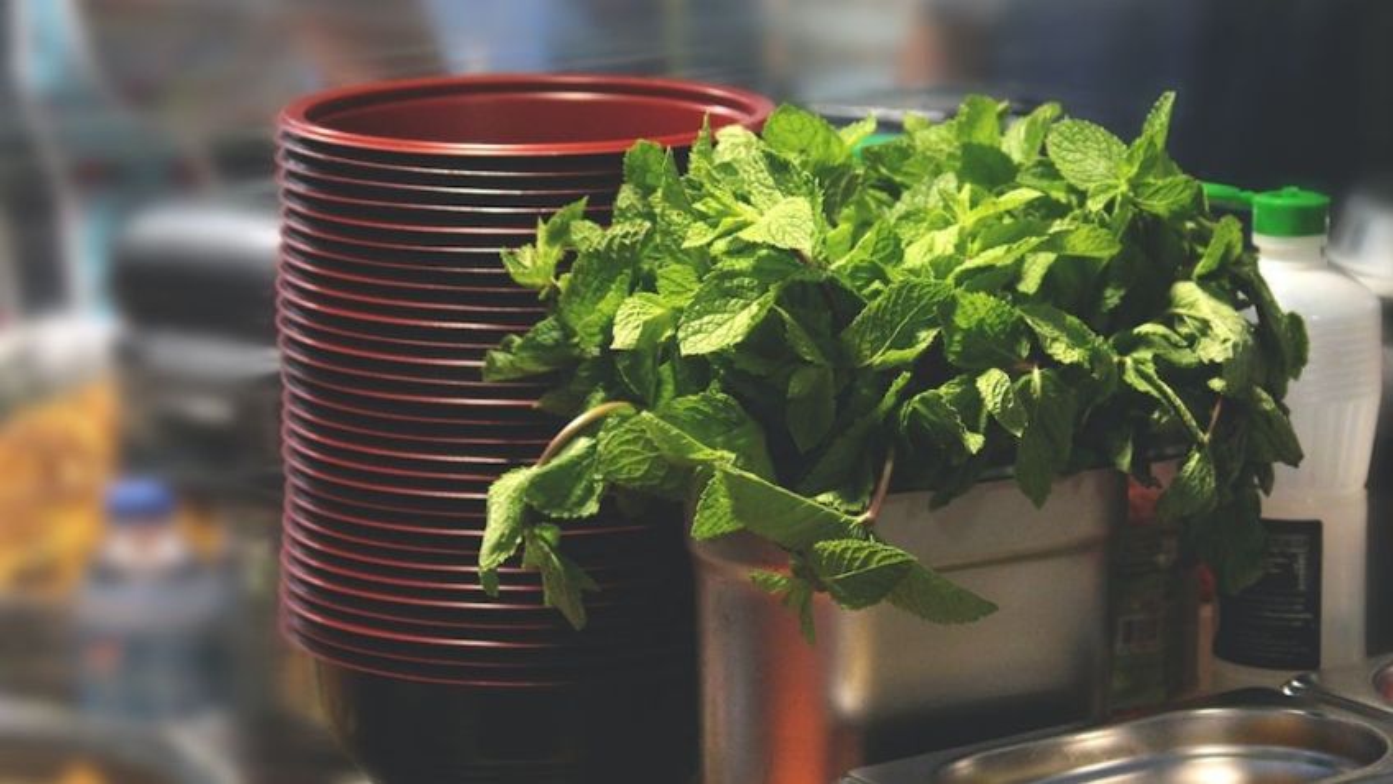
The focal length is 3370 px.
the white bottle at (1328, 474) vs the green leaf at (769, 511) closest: the green leaf
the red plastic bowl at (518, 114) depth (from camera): 122 cm
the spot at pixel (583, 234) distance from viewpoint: 110 cm
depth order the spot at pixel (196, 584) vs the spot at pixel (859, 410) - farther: the spot at pixel (196, 584)
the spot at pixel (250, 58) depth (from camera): 143 cm
